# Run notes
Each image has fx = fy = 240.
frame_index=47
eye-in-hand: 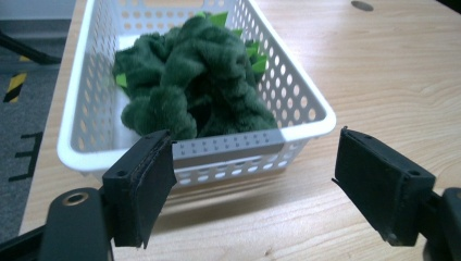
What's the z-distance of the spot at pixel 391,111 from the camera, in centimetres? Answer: around 29.7 centimeters
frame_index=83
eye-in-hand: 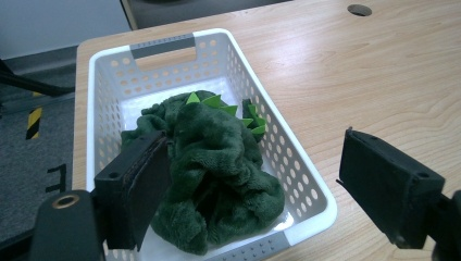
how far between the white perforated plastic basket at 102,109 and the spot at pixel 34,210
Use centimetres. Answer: around 85.9 centimeters
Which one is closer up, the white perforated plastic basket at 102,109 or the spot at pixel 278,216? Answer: the spot at pixel 278,216
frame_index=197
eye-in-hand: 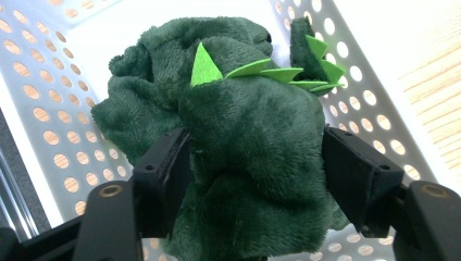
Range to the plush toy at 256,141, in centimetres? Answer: around 9.1 centimeters
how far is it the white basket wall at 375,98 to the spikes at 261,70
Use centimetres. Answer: around 5.9 centimeters
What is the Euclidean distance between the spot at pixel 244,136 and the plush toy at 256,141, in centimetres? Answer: around 0.5 centimeters
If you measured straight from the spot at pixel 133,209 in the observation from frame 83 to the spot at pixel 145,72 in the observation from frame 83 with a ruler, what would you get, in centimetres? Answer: around 27.6 centimeters
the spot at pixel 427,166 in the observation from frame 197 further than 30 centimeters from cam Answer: no
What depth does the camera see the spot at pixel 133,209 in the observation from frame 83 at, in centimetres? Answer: around 6.7 centimeters
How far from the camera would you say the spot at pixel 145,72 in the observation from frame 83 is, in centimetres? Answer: around 31.1 centimeters
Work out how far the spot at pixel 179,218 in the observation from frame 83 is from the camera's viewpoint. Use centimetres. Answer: around 16.6 centimeters
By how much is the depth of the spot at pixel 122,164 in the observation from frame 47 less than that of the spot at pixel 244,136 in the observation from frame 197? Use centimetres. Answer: 2.3 centimeters
